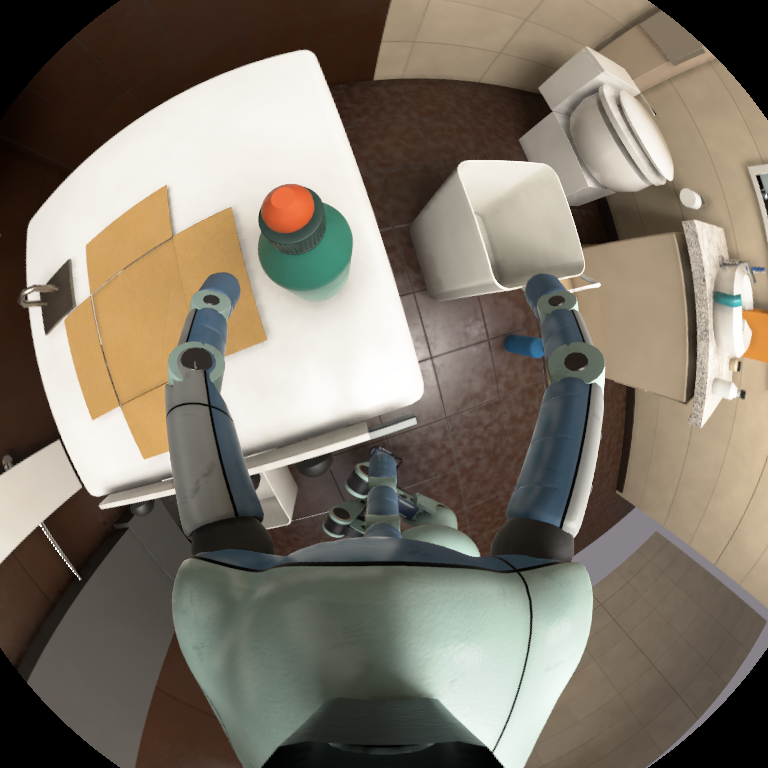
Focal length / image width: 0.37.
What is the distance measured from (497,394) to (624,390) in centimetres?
117.8

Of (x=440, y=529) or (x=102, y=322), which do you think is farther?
(x=440, y=529)

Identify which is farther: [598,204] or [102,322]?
[598,204]

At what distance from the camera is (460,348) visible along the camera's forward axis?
4.076 ft

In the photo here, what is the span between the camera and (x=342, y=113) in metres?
0.901

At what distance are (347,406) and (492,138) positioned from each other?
163.2cm

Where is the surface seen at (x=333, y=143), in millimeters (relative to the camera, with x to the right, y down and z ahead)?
(-65, -310, 265)

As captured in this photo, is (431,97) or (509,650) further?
(431,97)

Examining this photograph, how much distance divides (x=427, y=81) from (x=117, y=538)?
8.336 feet

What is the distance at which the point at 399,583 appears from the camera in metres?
0.023

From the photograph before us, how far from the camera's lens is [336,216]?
0.585ft

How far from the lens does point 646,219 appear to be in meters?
0.894

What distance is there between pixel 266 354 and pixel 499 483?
1523 mm

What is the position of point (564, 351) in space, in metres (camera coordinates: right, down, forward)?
(0.053, -0.009, 0.070)

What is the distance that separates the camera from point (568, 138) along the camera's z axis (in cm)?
74.7

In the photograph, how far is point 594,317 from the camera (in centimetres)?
115.0

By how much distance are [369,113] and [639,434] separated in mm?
2640

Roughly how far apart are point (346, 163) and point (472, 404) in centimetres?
120.2

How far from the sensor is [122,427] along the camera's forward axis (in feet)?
0.976

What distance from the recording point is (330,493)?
1306 mm

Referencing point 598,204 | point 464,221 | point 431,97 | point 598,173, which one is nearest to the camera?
point 464,221

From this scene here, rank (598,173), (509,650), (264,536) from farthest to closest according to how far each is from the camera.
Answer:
(598,173) → (264,536) → (509,650)

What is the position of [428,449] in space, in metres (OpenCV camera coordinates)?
(0.216, 0.319, 1.330)
